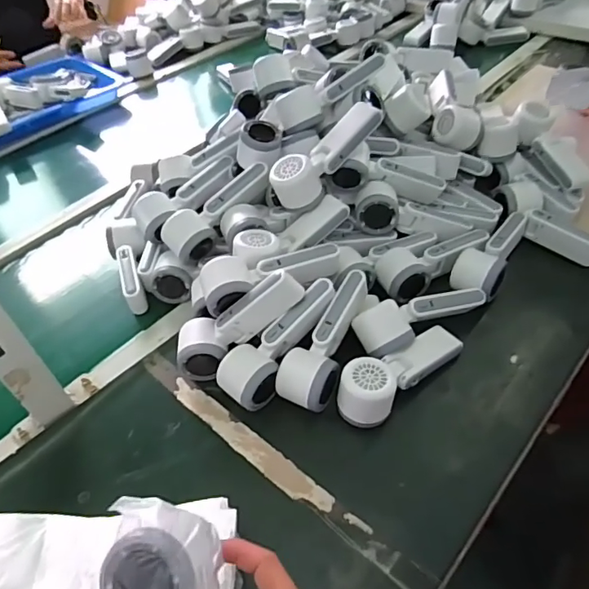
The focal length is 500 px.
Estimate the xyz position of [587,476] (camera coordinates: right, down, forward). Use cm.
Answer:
(58.9, 36.6, 100.9)

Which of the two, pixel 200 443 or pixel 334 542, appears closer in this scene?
pixel 334 542

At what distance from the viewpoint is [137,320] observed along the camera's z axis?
2.287 ft

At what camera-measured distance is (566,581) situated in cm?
99.8

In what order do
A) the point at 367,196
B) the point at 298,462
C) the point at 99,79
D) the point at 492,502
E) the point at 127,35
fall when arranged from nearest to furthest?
1. the point at 492,502
2. the point at 298,462
3. the point at 367,196
4. the point at 99,79
5. the point at 127,35

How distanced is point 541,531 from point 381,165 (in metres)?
0.904

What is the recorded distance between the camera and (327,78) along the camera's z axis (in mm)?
735

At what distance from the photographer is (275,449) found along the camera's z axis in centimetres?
53.0

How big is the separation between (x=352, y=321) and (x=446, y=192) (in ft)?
0.939

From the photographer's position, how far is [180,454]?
0.536 m

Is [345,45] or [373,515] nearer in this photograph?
[373,515]

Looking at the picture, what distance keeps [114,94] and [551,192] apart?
94.5cm

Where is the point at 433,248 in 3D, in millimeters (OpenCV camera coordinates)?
(182, -60, 657)

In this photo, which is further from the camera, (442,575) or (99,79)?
(99,79)

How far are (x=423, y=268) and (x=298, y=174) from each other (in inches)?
7.77

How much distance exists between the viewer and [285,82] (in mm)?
768

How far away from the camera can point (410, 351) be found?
0.565 meters

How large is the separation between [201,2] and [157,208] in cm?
97.8

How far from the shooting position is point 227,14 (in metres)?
1.372

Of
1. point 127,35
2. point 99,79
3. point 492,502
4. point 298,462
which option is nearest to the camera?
point 492,502

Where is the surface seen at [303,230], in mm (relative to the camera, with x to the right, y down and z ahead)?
(11, -82, 643)

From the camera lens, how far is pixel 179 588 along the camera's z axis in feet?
0.961

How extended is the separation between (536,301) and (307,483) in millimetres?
383
